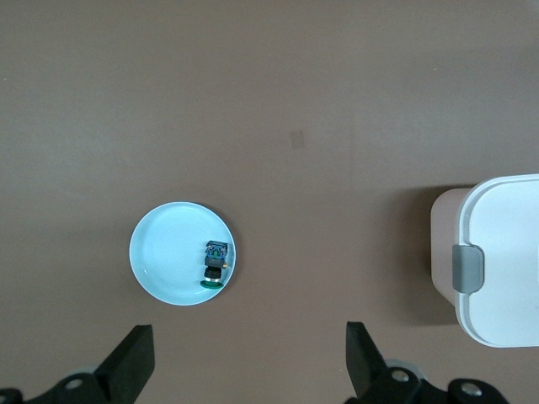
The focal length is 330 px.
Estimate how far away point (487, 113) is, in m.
0.56
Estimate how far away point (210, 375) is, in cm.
60.6
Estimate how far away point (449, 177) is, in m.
0.57
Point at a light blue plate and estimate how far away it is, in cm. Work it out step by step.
Position in the image: (171, 236)
Opposite edges: (182, 202), (182, 305)
Apparent size = 305 - 202 = 103 px
True size ~ 18.2 cm
Depth = focal length * true size / apparent size = 330 * 18.2 / 103 = 58.3 cm
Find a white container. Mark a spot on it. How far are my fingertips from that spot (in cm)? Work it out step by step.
Where the fingertips would meet: pixel (251, 328), depth ~ 16.4 cm
White container: pixel (483, 225), depth ~ 42.2 cm
Ahead = object depth - fingertip depth = 42.2 - 16.4 = 25.8 cm
Right of the fingertips ~ 28.7 cm
Down from the fingertips ~ -3.7 cm
Distance = sqrt(ahead**2 + right**2 + down**2) = sqrt(25.8**2 + 28.7**2 + (-3.7)**2) = 38.8 cm
